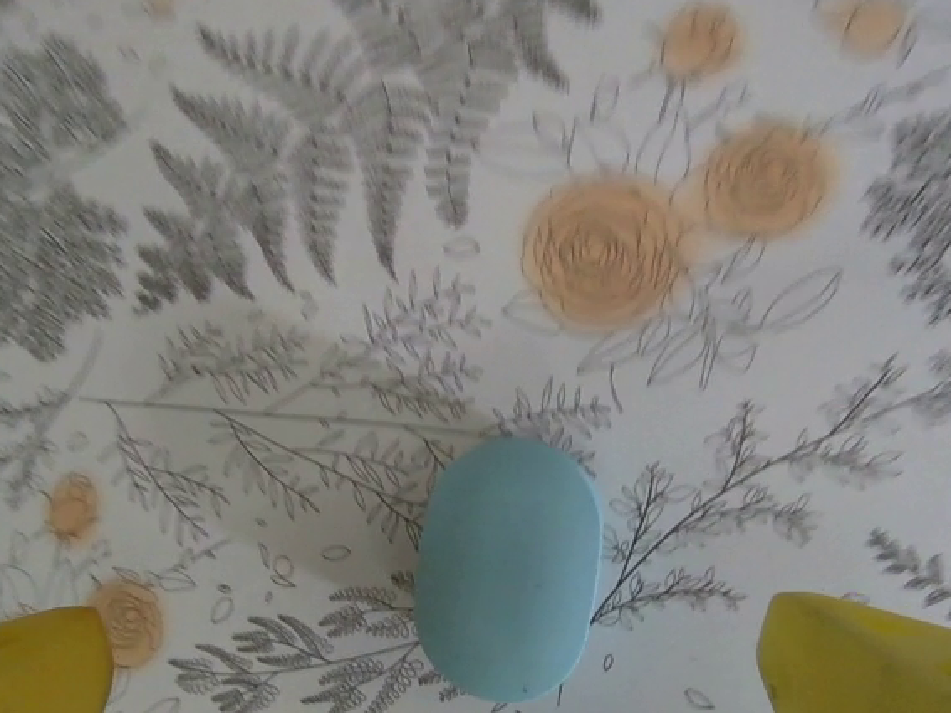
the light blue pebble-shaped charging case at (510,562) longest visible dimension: 5.8 centimetres
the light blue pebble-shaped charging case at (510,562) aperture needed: 4.0 centimetres
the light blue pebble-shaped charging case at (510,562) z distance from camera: 14.3 centimetres
